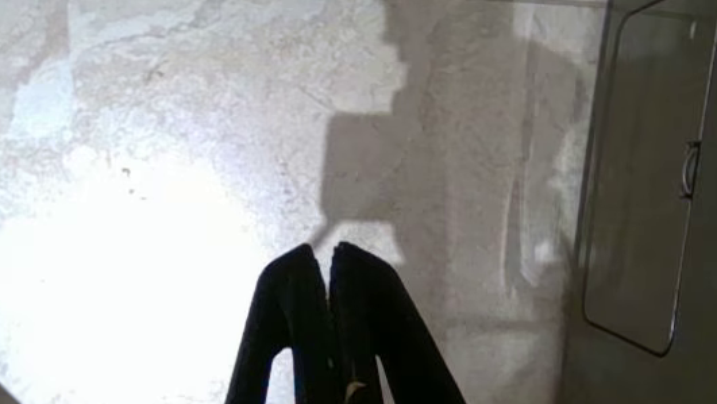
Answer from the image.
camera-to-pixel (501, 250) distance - 20.2 in
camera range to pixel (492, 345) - 20.3 in
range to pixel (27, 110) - 19.0 in
